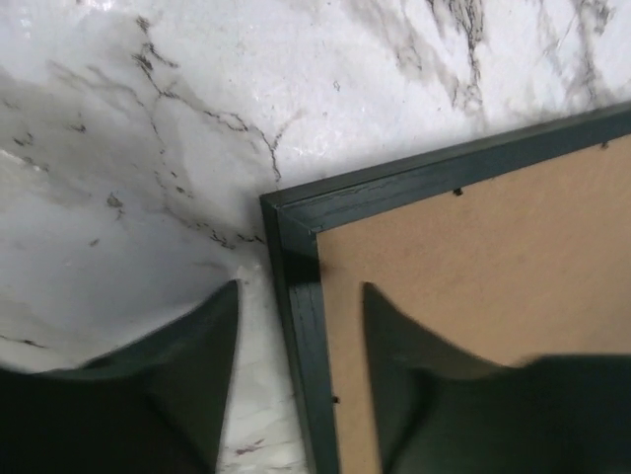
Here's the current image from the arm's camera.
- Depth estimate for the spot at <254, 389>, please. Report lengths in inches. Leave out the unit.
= 7.0
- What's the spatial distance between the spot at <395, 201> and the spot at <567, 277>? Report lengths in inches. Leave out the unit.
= 6.9
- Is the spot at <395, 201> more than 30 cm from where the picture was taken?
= Nope
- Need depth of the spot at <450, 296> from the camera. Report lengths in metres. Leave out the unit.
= 0.205
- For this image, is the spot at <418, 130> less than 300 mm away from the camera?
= Yep
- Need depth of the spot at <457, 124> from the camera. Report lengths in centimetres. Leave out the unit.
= 17.8
